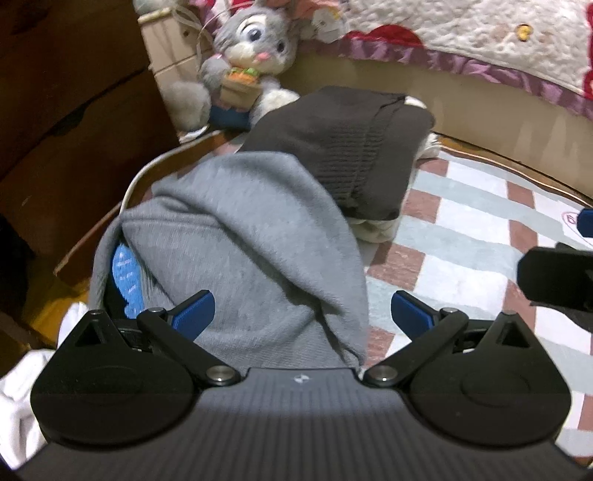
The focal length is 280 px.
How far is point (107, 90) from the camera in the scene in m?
0.315

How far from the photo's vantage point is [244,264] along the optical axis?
1.027ft

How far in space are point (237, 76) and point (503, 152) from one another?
2.151 ft

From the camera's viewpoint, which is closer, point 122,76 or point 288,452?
point 288,452

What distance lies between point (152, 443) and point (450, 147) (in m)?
0.730

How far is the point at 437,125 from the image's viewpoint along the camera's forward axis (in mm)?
575

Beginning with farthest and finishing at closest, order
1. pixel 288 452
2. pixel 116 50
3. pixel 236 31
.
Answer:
pixel 236 31, pixel 116 50, pixel 288 452

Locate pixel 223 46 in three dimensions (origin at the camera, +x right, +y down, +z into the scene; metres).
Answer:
(-0.191, -0.474, 0.549)

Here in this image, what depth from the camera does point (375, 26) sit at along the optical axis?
47.3 cm

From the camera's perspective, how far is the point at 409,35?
447mm

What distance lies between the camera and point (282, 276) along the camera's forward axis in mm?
311

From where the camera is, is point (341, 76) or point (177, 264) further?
point (341, 76)

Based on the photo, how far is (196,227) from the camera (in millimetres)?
314

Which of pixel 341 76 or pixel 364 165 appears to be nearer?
pixel 364 165

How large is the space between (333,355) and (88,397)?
0.296 m

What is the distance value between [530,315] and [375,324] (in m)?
0.261

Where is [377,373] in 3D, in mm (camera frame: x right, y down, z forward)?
(19, 34, 61)

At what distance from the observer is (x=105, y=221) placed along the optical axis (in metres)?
0.407

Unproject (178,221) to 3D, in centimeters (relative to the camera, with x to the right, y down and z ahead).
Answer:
(-14.7, -1.8, 31.4)

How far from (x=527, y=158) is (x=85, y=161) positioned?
903 mm

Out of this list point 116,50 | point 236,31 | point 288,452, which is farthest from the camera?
point 236,31

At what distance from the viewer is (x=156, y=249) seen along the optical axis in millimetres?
300

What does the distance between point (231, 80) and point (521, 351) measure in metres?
0.666
